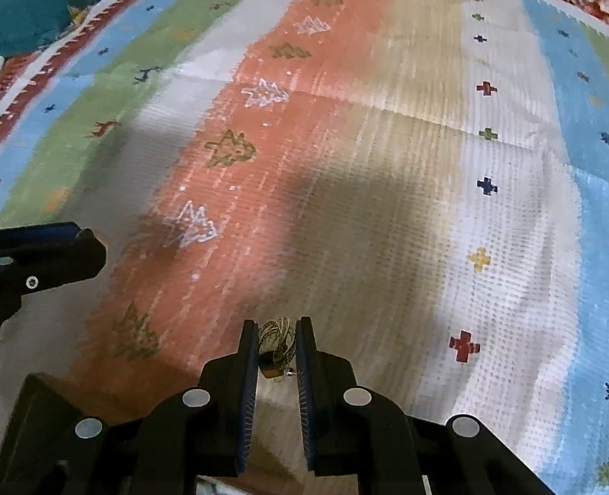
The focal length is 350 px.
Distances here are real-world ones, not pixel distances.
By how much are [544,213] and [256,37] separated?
12.67 inches

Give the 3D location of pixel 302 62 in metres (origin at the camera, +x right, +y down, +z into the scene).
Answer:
(0.001, -0.175, 0.299)

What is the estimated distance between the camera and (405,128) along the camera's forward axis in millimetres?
255

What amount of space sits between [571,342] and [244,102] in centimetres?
31.0

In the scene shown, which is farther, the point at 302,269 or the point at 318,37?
the point at 318,37

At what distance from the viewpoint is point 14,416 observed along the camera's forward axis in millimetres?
111

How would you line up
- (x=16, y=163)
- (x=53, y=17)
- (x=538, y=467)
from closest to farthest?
(x=538, y=467) → (x=16, y=163) → (x=53, y=17)

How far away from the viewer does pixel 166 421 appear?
0.219ft

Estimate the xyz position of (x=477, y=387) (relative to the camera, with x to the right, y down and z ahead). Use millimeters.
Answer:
(99, 78, 169)

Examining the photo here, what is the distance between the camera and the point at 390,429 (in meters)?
0.068

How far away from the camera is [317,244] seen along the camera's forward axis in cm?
21.8

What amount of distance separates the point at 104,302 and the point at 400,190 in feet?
0.705

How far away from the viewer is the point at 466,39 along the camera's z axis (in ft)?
1.020

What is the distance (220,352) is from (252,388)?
4.16 inches

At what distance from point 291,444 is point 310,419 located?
0.112 meters

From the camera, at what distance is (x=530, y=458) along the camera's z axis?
143 millimetres

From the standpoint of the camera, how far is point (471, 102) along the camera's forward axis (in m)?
0.264

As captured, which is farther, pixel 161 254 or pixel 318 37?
pixel 318 37

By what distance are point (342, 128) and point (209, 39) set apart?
0.681 ft

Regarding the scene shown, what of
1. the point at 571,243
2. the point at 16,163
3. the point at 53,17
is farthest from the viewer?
the point at 53,17

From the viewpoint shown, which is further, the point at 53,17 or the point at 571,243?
the point at 53,17

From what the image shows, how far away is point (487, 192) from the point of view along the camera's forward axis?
0.734ft

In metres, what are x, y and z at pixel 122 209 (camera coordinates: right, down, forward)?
(-0.137, -0.029, 0.238)
